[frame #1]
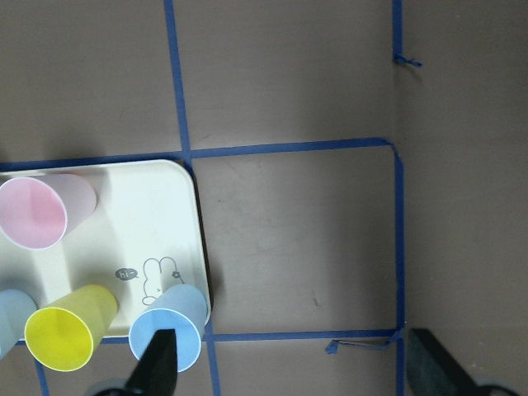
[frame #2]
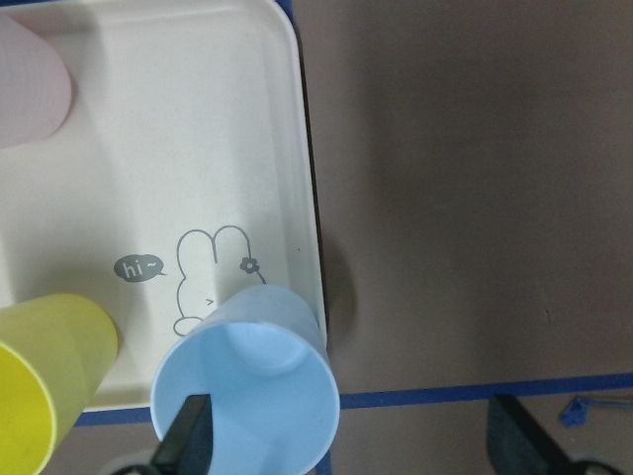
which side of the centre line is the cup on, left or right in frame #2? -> left
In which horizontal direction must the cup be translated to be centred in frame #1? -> right
